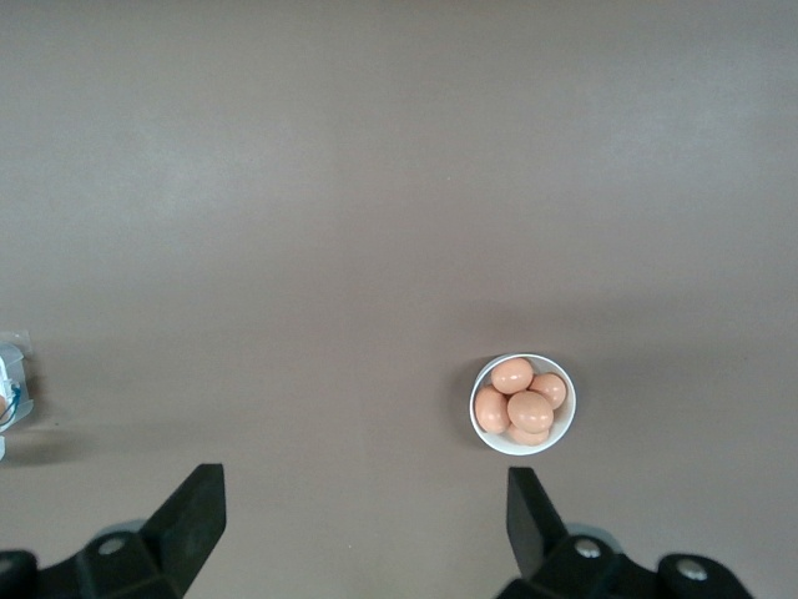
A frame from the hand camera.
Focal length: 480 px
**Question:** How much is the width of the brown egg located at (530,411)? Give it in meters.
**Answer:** 0.047m.

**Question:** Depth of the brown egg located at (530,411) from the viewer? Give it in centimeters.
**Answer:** 51.0cm.

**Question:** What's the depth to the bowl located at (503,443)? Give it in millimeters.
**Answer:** 547mm.

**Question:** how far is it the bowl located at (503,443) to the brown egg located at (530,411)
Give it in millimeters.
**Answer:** 62mm.

